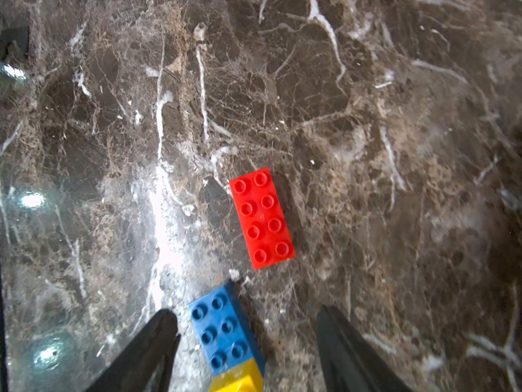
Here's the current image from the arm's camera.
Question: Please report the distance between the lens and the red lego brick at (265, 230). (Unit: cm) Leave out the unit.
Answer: 16.6

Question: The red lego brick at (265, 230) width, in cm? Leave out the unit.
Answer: 3.1

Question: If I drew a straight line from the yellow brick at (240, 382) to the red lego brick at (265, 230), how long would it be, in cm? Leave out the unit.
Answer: 8.7

